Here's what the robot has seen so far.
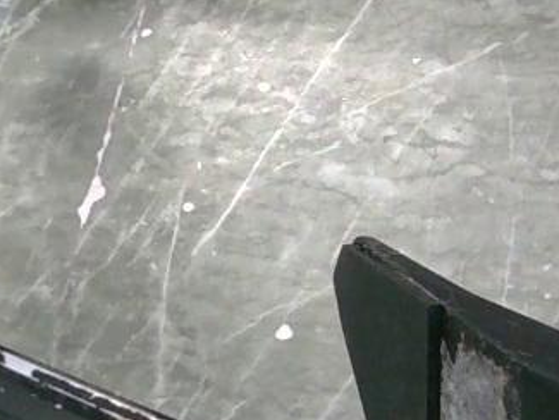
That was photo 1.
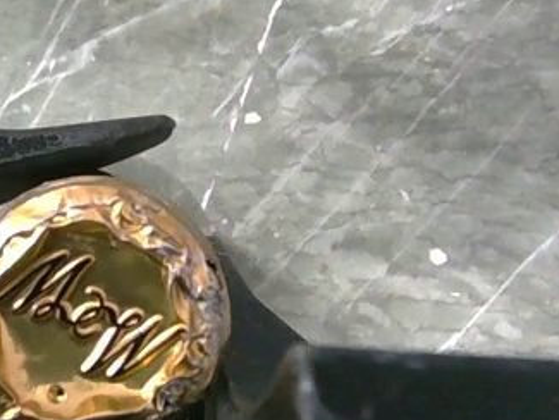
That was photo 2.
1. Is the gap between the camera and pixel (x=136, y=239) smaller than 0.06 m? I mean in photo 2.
No
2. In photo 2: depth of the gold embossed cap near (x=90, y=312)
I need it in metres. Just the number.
0.083
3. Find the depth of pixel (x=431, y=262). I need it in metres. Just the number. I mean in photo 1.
0.439
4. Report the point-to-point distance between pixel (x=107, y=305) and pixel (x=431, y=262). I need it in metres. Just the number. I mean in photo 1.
0.218
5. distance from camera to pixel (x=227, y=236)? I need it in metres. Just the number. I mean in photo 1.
0.488
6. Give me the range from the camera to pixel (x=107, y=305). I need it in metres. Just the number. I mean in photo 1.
0.513
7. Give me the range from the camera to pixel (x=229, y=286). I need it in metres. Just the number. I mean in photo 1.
0.481
